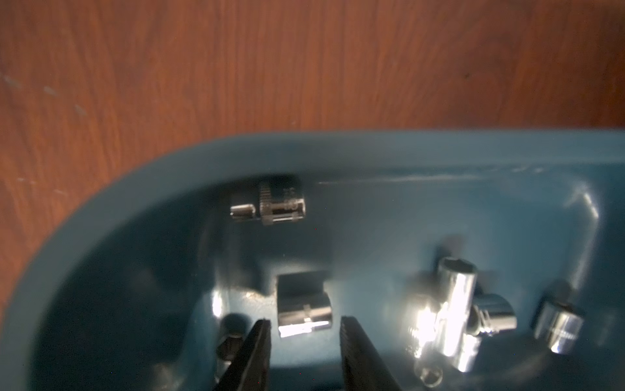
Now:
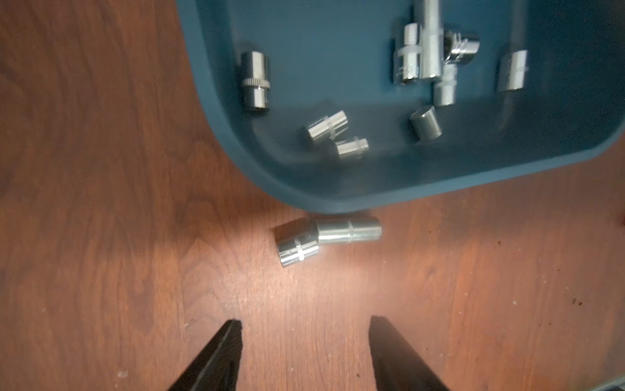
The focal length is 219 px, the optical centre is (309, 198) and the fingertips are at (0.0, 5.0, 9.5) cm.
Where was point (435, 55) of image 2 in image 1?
[453, 336]
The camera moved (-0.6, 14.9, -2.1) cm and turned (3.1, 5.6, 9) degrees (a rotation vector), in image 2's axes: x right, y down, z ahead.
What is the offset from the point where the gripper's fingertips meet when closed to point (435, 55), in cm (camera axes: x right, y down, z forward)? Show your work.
In image 1: (453, 336)
Lens distortion: small
Corrected for the turn = (453, 336) rotated by (-3.1, -5.6, -9) degrees = (448, 322)
Disparity in y = 322 − 55 = 267 px
Pixels from centre = 322 − 198 = 124 px
Depth = (focal length × move down − pixels from centre × move ahead) / disparity = (219 × 14.9 − 124 × (-2.1)) / 267 = (3263.1 − (-260.4)) / 267 = 3523.5 / 267 = 13.2 cm
Right of the camera ≈ 7.6 cm
Down from the camera ≈ -8.1 cm
Offset = (right, down, depth) − fingertips = (7.6, -8.1, 13.2) − (0.0, 5.0, 9.5) = (7.6, -13.1, 3.7) cm
Between the fingers? no
